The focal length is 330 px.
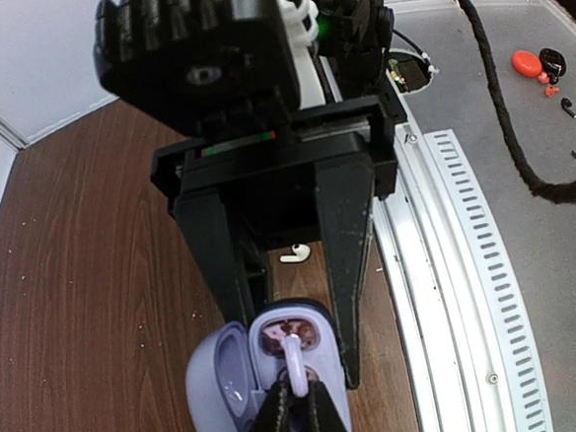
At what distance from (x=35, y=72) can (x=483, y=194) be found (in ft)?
2.642

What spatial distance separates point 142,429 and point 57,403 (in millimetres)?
150

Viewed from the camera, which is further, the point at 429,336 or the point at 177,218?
the point at 429,336

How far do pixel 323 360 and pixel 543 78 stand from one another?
50.6cm

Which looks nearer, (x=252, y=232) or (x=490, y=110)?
(x=252, y=232)

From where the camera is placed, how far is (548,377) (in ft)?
0.731

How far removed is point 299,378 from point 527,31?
648 mm

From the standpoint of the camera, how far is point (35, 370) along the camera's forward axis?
0.346 meters

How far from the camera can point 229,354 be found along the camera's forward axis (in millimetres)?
89

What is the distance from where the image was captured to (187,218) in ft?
0.374

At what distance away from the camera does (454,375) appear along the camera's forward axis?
25.2 cm

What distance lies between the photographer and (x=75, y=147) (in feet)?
1.729

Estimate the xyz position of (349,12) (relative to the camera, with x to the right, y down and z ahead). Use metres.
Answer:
(0.040, -0.135, 0.189)

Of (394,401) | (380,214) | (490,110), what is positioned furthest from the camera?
(490,110)

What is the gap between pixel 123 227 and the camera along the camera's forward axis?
16.17 inches

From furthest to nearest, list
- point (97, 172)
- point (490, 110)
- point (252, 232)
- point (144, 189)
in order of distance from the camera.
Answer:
point (97, 172), point (144, 189), point (490, 110), point (252, 232)

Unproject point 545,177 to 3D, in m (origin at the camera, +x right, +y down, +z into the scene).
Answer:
(0.302, -0.048, 0.307)

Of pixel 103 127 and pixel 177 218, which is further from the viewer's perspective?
pixel 103 127

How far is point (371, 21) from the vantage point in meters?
0.292

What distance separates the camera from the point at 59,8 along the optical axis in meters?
0.412

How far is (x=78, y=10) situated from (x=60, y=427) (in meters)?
0.653

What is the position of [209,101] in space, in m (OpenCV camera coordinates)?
(-0.018, -0.026, 0.071)

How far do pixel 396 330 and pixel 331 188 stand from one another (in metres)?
0.229
